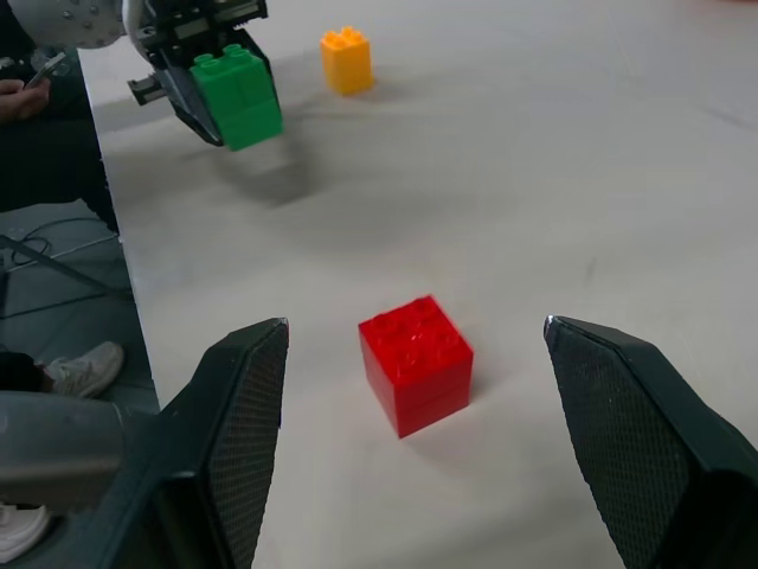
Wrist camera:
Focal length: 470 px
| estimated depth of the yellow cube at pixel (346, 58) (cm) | 36.3 |
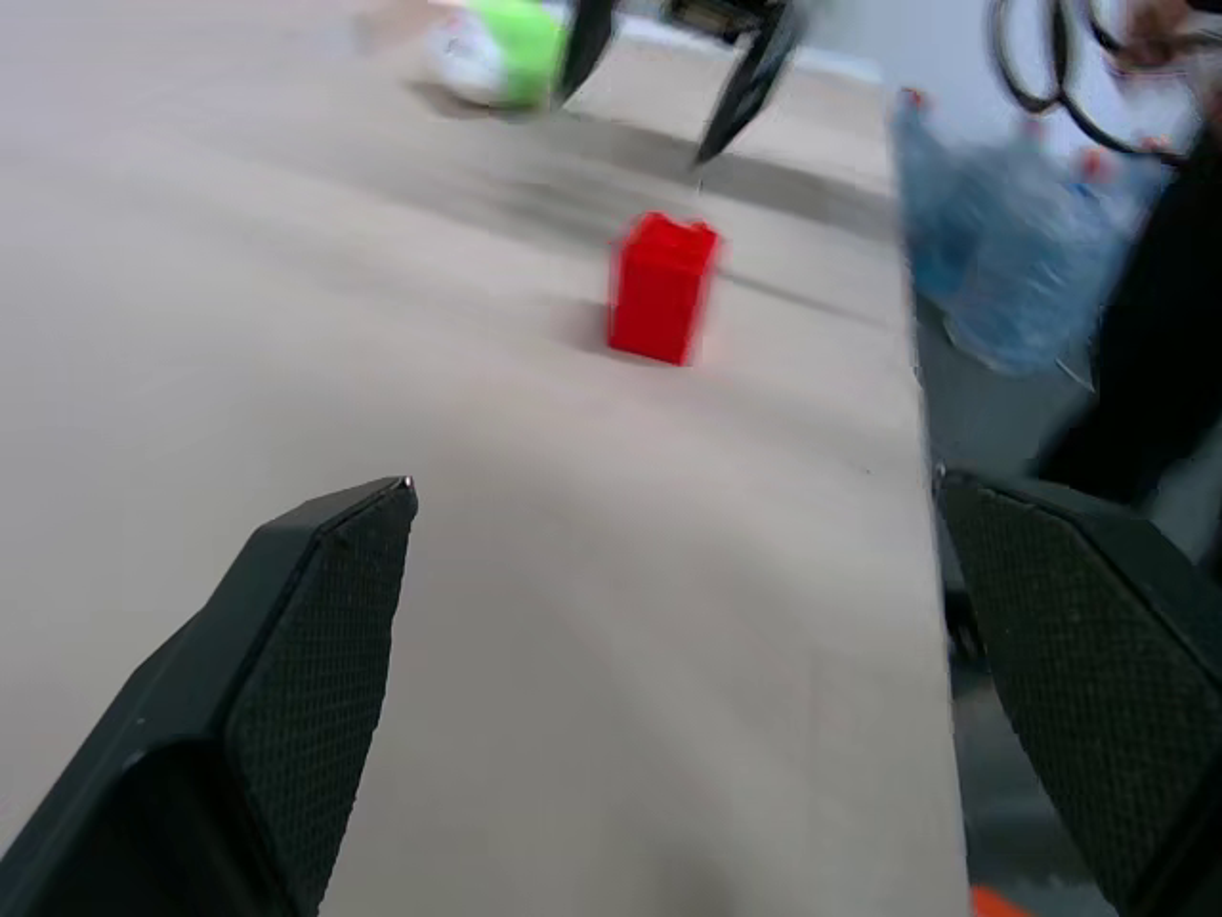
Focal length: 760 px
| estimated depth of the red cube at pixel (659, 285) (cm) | 24.6 |
